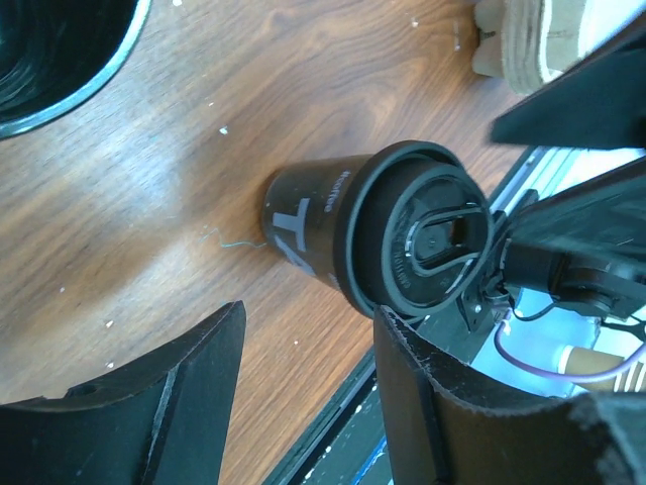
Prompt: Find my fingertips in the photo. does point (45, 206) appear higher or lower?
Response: higher

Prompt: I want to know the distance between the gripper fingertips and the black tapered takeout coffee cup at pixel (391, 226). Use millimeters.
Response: ~48 mm

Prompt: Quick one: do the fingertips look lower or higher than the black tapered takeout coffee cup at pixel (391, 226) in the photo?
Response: lower

